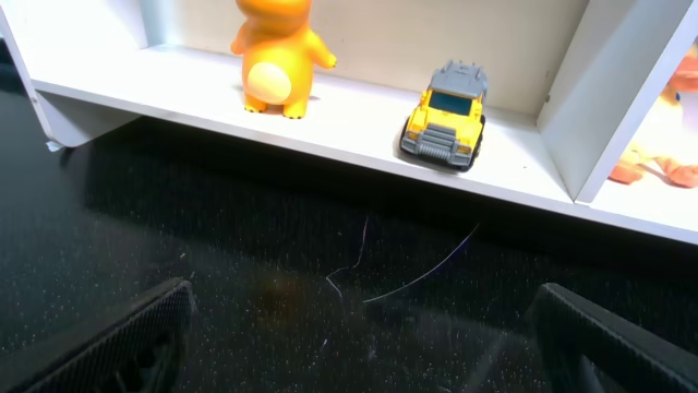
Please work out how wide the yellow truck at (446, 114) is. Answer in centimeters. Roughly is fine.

Best guess: 5cm.

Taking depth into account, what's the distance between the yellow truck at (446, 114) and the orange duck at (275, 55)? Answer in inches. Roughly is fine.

I'd say 6in.

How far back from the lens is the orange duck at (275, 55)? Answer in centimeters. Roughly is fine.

Close to 30cm.

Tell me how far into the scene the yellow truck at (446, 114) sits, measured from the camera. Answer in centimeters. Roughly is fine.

Estimated at 28cm.

